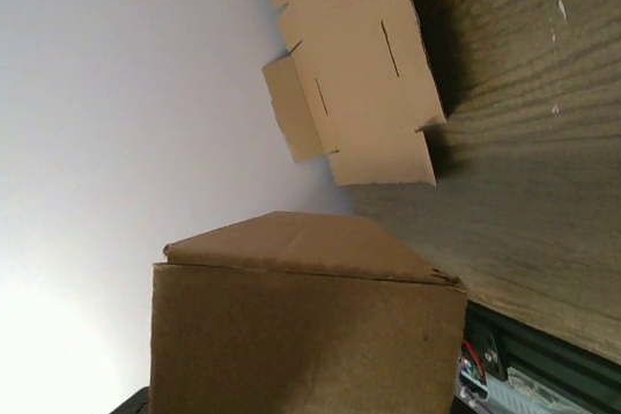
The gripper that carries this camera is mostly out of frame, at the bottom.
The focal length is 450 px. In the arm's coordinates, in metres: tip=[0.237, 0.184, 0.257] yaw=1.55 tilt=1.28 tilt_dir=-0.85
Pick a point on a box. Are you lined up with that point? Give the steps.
Box: pixel (303, 374)
Spot straight below the gripper: right of the picture
Error right in the picture ≈ -0.003 m
Error up in the picture ≈ 0.027 m
Picture right, in the arm's axes = (cos(yaw), sin(yaw)) = (cos(1.55), sin(1.55)) = (0.021, 1.000)
Picture up, in the arm's axes = (-sin(yaw), cos(yaw)) = (-1.000, 0.021)
Move = error right × picture right + error up × picture up = -0.003 × (0.021, 1.000) + 0.027 × (-1.000, 0.021) = (-0.027, -0.002) m
Goal = tip + move = (0.237, 0.184) + (-0.027, -0.002) = (0.210, 0.182) m
Length of the move = √((-0.027)² + (-0.002)²) = 0.027 m
Lined up (within 0.02 m)? 0.027 ≥ 0.02, so no
